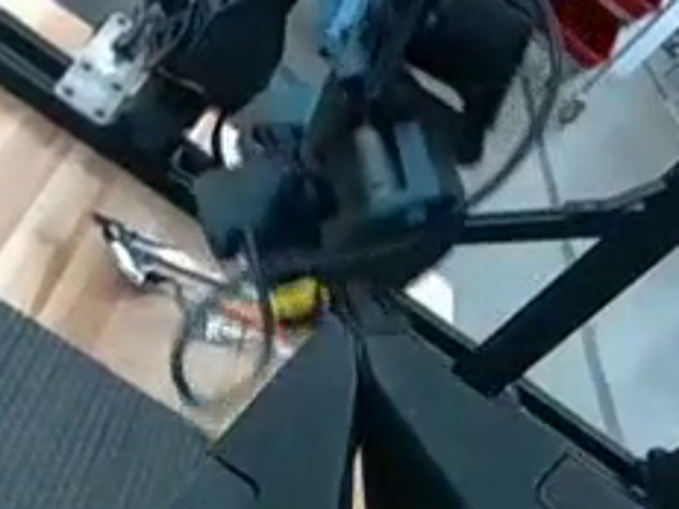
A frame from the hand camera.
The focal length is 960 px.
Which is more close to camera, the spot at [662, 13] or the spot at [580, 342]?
the spot at [580, 342]

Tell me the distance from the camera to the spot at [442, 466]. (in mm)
74mm

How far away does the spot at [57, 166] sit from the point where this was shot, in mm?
723mm

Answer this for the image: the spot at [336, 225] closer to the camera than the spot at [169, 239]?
yes

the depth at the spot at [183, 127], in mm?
778mm

